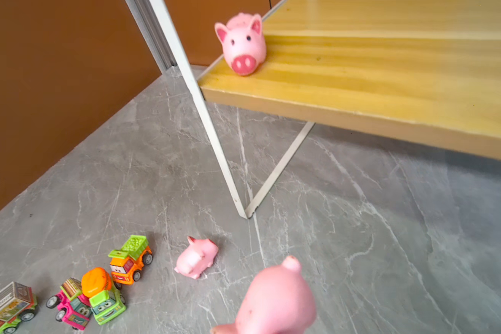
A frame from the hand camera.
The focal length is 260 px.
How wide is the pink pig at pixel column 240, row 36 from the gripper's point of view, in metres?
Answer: 0.030
